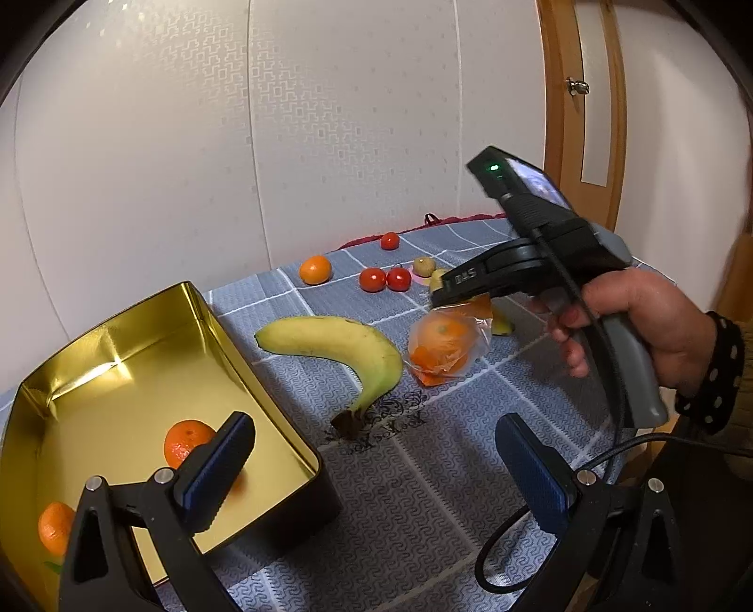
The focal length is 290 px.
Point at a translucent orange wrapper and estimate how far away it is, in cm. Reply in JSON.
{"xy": [448, 338], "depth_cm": 19.1}
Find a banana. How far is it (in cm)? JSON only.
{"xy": [356, 345], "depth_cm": 21.6}
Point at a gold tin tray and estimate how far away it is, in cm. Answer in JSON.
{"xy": [173, 358], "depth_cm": 24.0}
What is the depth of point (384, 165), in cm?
43.9
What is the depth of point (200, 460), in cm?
7.1
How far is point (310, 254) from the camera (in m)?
0.458
